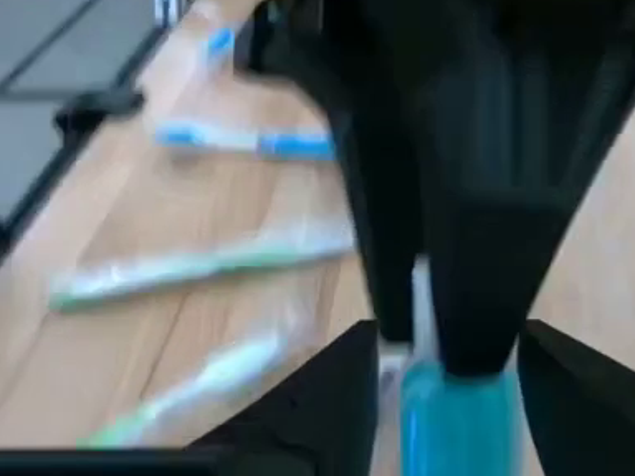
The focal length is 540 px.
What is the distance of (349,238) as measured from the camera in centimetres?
25.6

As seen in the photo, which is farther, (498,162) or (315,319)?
(315,319)

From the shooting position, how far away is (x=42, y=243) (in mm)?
309

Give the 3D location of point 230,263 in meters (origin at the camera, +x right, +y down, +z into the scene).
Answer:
(-0.039, 0.012, 0.258)

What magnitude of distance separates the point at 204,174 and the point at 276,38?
7.15 inches

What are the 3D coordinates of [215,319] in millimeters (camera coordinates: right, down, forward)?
(-44, 37, 247)

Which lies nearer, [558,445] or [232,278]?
[558,445]

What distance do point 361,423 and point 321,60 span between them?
0.079 metres

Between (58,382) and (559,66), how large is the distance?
23.7cm

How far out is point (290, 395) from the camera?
7.2 centimetres

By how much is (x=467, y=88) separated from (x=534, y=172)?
0.064 feet

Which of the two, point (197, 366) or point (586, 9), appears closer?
point (586, 9)

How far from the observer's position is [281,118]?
342 mm

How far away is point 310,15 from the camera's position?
0.127m

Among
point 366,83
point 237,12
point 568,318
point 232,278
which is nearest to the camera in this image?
point 366,83

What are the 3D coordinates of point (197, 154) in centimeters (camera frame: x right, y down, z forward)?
(-7.0, -5.0, 33.4)

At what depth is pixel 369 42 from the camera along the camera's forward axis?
124mm

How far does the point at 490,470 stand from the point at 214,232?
0.692 ft

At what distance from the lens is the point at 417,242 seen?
4.78 inches

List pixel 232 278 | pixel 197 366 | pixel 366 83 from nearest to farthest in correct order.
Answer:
1. pixel 366 83
2. pixel 197 366
3. pixel 232 278

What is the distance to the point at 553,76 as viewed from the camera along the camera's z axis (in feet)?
0.280

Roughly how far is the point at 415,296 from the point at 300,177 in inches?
7.44

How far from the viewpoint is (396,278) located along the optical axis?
119 millimetres
